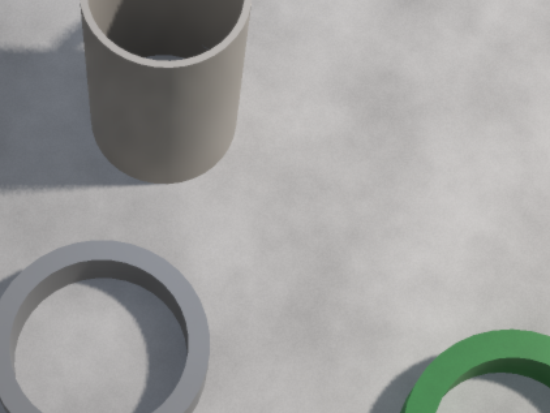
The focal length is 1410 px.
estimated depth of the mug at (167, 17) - 648 millimeters
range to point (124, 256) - 618 millimeters
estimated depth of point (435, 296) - 649 millimeters
